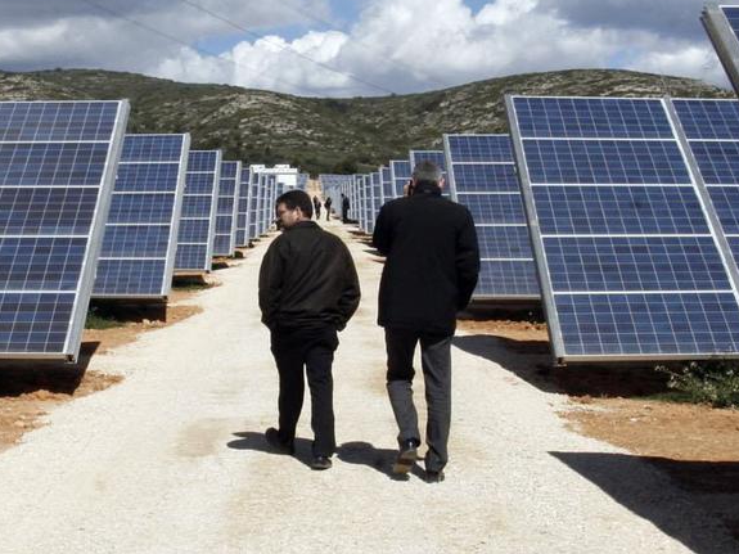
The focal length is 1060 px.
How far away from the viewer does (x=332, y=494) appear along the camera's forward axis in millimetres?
8167

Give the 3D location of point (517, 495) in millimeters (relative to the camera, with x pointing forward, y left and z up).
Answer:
(8295, -1136, -1685)

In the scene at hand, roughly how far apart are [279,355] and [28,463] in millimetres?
2382

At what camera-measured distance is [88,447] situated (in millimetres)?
9694

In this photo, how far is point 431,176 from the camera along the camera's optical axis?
8.72 meters

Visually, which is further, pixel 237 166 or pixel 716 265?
pixel 237 166

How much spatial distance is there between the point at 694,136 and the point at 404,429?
9.69 metres

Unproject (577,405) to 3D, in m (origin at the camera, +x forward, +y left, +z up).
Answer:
(12.23, -2.36, -1.46)

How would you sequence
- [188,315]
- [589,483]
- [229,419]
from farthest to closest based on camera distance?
[188,315], [229,419], [589,483]

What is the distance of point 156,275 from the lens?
1887cm

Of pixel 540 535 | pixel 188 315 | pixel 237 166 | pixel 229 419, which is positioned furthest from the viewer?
pixel 237 166

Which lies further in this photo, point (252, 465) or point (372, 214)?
point (372, 214)

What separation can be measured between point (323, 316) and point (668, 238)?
6776mm

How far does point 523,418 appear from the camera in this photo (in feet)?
37.2

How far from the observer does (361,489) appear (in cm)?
833

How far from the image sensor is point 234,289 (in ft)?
84.5

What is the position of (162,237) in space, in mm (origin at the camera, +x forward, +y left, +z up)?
(19829, 3907, 751)

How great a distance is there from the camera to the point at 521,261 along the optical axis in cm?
1930

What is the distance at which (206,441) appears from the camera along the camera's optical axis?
989cm

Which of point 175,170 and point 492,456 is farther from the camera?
point 175,170

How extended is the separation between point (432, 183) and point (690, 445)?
12.6 ft

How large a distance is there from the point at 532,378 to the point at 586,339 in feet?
5.48

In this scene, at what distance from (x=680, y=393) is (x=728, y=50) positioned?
18.2 ft
